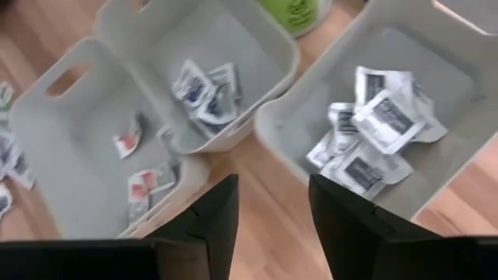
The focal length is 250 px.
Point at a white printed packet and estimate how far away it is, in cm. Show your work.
Pixel: (127, 141)
Edges: (117, 151), (140, 124)
Size in pixels = √((140 - 117)² + (151 - 124)²) = 35 px
Actual size ≈ 4.6 cm
Depth = focal length · actual size / size in pixels = 250 · 4.6 / 35 = 32.9 cm
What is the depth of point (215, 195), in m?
0.082
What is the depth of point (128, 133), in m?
0.322
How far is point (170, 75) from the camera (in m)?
0.321
